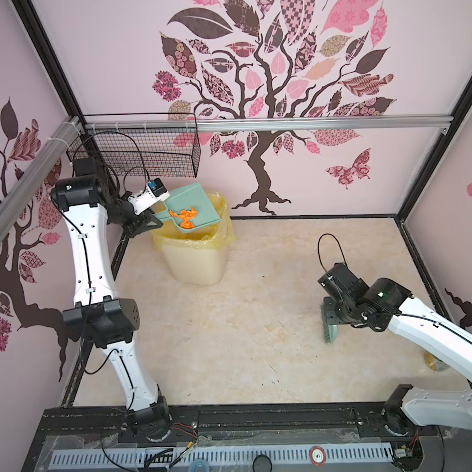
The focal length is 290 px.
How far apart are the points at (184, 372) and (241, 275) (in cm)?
36.9
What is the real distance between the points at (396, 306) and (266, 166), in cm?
74.5
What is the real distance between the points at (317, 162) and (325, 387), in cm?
76.0
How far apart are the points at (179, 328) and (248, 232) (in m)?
0.470
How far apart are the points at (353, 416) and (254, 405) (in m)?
0.264
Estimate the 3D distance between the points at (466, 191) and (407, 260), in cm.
31.4
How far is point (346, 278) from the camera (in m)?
0.590
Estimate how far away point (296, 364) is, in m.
0.858
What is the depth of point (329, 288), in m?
0.611
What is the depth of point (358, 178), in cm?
115.8
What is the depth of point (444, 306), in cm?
102.7
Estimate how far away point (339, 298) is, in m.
0.601
